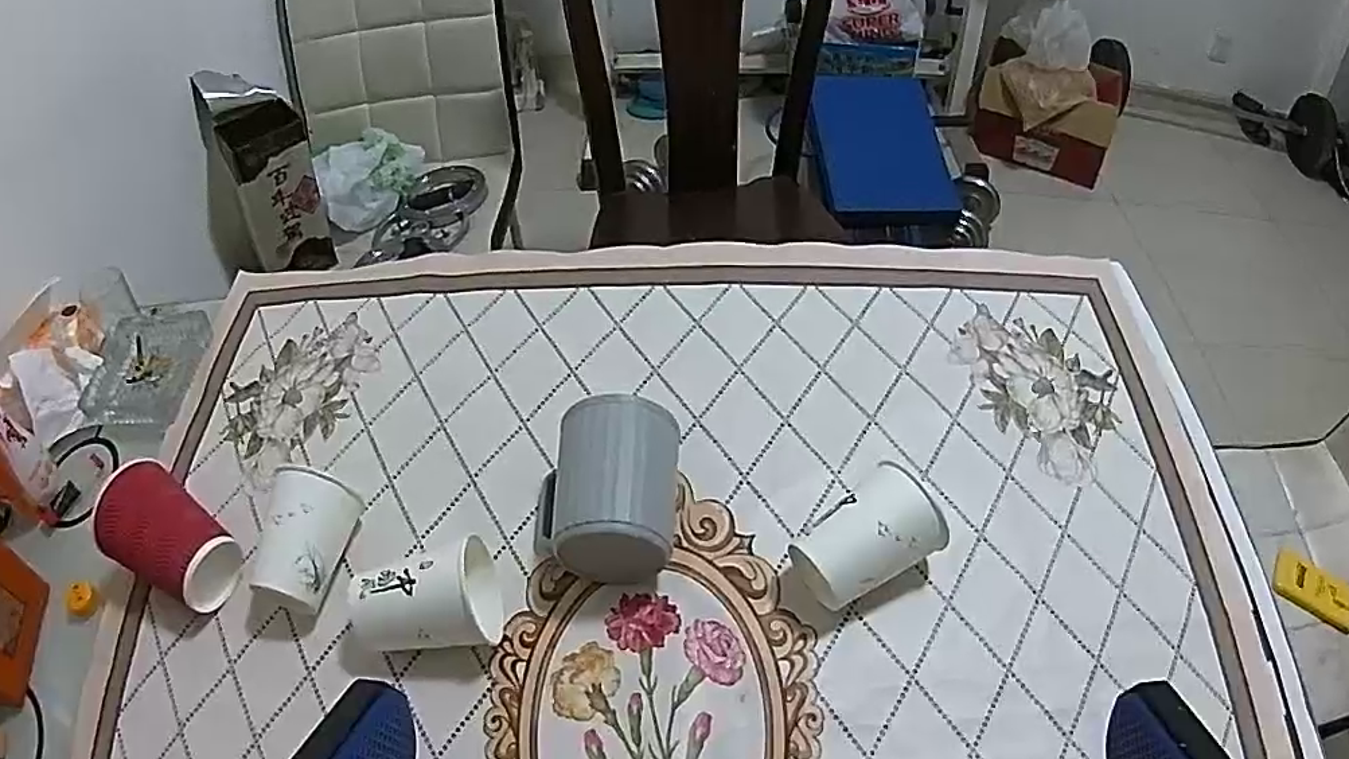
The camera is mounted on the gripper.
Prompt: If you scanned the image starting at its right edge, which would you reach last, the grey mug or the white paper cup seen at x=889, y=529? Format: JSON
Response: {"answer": "the grey mug"}

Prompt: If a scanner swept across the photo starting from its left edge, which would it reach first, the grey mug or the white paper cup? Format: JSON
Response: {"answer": "the grey mug"}

